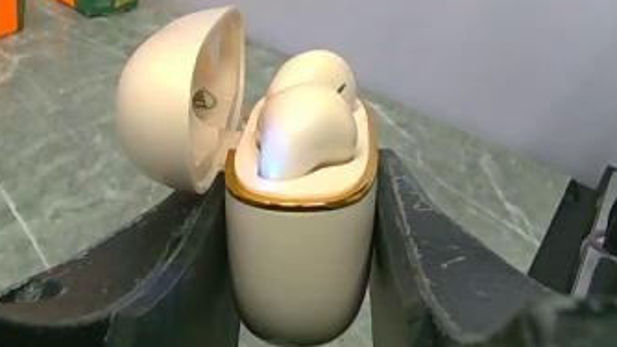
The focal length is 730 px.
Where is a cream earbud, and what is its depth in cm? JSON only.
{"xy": [309, 131], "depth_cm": 10.3}
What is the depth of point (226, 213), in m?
0.11
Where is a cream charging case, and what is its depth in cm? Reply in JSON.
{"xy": [300, 233], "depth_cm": 9.9}
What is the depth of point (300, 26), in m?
0.89
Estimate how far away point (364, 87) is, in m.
0.84
